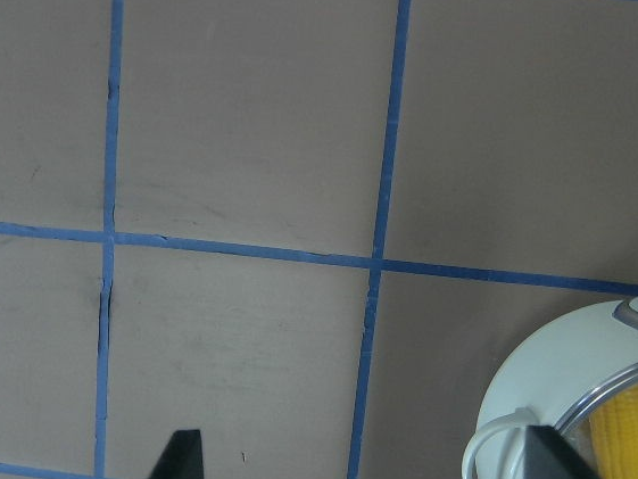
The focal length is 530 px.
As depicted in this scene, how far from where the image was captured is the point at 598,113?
43.3cm

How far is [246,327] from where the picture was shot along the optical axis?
1.552ft

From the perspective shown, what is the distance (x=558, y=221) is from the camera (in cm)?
44.5

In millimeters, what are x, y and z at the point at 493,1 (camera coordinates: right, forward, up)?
(141, 428, 192)

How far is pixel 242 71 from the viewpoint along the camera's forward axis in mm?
447

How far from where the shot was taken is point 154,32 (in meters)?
0.448

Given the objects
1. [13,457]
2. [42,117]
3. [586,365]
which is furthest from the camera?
[13,457]

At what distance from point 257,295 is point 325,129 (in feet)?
0.516

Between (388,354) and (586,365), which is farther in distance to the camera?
(388,354)

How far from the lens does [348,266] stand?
461 millimetres

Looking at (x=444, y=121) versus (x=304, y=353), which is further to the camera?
(x=304, y=353)

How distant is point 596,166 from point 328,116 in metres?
0.228

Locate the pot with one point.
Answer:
(520, 419)

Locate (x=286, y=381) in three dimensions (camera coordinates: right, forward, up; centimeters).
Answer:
(-3.0, 47.7, -12.9)

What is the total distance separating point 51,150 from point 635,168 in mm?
500

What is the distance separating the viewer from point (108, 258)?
0.474 meters

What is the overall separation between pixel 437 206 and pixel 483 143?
0.211ft

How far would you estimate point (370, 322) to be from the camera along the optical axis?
18.33 inches
